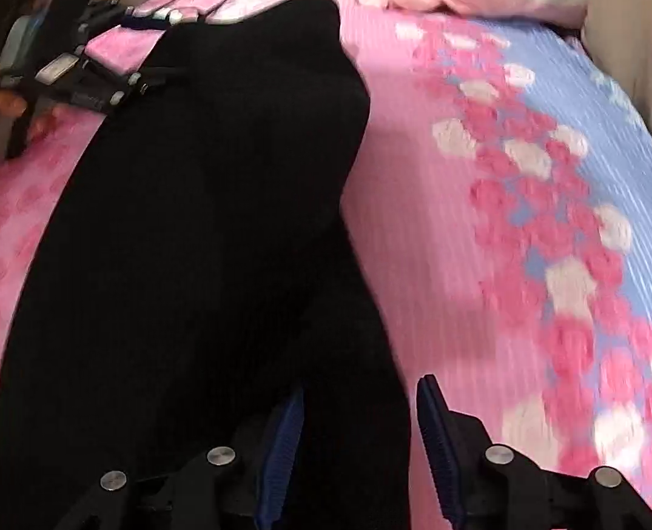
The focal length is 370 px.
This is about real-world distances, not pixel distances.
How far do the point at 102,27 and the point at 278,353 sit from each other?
34.3 centimetres

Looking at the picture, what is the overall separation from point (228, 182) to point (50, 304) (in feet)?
0.419

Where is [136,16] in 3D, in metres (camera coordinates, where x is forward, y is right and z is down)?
(0.266, -0.187, -0.240)

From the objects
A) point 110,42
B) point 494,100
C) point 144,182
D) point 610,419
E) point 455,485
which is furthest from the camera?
point 110,42

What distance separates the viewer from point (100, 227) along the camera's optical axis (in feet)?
0.644

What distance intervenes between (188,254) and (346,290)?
0.081 meters

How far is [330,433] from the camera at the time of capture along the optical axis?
13.8cm

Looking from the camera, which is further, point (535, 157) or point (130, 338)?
point (535, 157)

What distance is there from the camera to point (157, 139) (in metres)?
0.227

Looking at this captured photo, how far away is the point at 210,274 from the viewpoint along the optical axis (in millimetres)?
174

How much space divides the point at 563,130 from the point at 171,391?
0.343 metres

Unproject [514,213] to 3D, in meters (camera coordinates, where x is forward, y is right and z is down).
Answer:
(0.213, 0.117, -0.034)

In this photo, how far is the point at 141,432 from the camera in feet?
0.458

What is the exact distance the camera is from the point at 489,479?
66mm

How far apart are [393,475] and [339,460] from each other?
0.023m

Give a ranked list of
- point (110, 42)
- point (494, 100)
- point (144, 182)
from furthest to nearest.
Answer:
1. point (110, 42)
2. point (494, 100)
3. point (144, 182)

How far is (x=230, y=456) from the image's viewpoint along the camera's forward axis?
0.074 m

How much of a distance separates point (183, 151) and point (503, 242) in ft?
0.666

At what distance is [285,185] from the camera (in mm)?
192

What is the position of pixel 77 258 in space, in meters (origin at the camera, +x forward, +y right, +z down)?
(0.187, -0.148, -0.006)

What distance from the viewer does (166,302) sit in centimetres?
17.0

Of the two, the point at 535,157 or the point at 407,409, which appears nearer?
the point at 407,409

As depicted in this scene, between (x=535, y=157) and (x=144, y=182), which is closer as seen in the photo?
(x=144, y=182)
